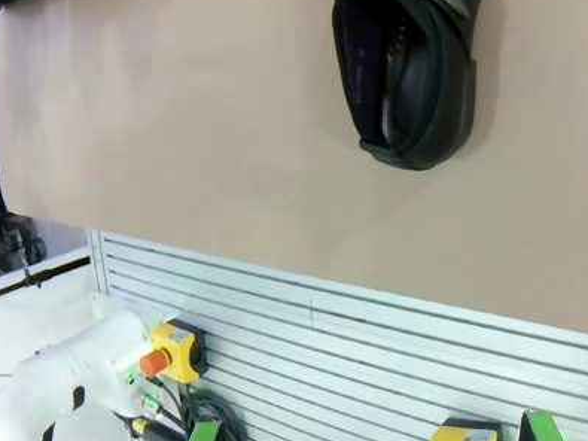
Looking at this photo, is pixel (567, 63) farther from the camera than pixel (469, 218)? Answer yes or no.
Answer: No
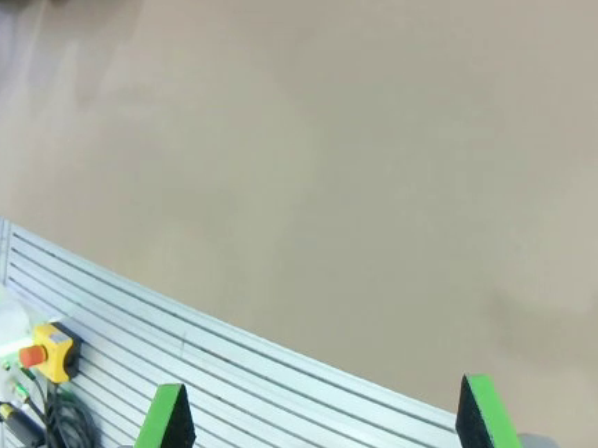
Looking at this photo, is pixel (129, 111) farther from the camera than pixel (141, 383)? Answer yes or no.
Answer: No
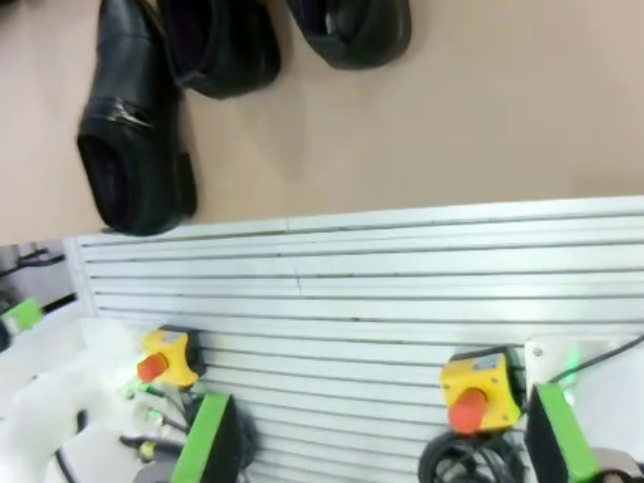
Looking at this photo, is pixel (261, 415) farther from the camera than pixel (442, 55)? Answer yes or no.
Answer: Yes
